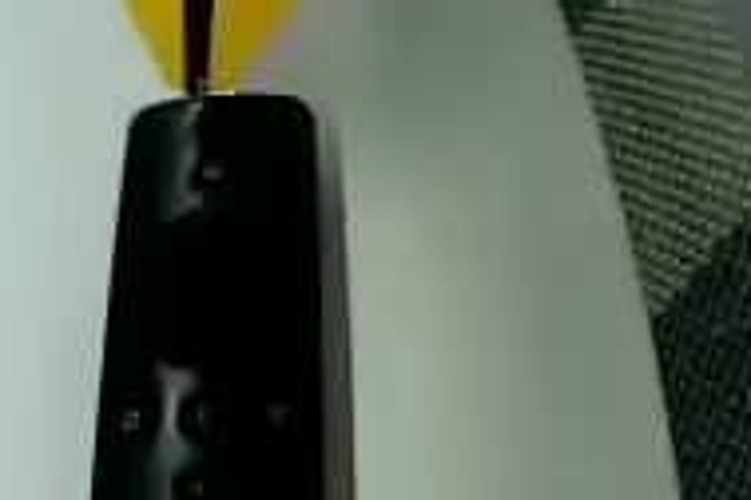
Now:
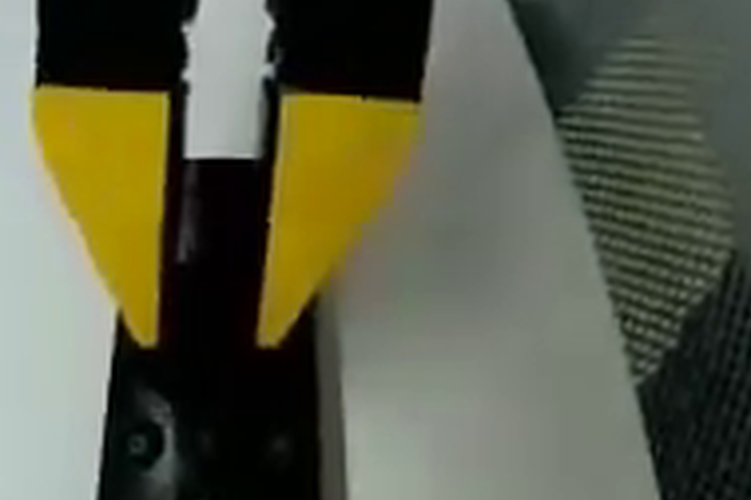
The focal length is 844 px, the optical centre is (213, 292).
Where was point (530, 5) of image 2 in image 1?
out of view
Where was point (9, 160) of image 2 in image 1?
out of view
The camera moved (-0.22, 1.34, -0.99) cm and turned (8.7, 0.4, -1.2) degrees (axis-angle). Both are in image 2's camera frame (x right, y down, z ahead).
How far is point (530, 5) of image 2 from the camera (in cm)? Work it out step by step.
Match in image 1: out of view, so can't triangulate
Depth ~ 25.2 cm
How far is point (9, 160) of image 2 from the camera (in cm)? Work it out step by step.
Match in image 1: out of view, so can't triangulate
Depth ~ 20.0 cm
